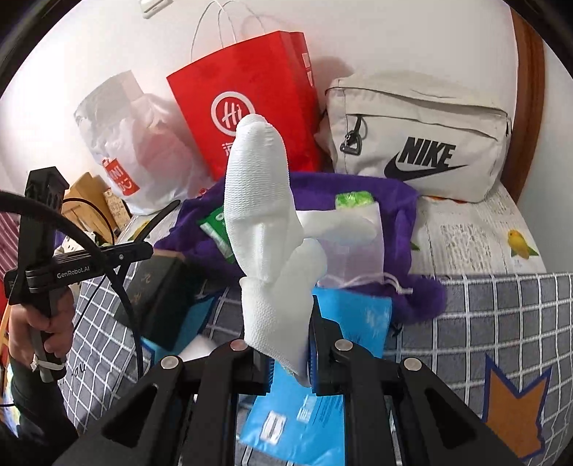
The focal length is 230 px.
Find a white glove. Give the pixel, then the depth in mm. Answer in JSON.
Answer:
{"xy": [266, 222], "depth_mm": 87}

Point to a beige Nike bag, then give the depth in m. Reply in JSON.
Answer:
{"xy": [422, 141], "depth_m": 0.269}

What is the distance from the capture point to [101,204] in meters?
0.754

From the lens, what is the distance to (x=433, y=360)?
165 millimetres

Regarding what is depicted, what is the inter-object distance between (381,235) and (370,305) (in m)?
0.095

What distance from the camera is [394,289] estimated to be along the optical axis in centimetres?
19.7

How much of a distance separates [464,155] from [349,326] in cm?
31.0

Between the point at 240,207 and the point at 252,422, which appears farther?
the point at 252,422

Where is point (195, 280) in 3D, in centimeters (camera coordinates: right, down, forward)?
(-12.6, 6.5, 29.0)

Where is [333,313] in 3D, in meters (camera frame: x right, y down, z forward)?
(0.039, 0.067, 0.176)

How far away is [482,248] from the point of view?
0.231 metres

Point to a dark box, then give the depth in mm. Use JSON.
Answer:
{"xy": [158, 295], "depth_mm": 233}

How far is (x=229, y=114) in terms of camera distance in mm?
335

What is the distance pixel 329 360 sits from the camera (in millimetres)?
72

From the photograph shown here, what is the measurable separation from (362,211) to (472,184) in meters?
0.220

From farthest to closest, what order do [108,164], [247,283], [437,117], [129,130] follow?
[108,164] → [129,130] → [437,117] → [247,283]

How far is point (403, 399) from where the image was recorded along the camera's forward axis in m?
0.051

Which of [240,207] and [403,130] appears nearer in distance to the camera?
[240,207]

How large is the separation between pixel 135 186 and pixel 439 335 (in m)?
0.563

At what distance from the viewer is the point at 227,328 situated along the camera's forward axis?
249 mm
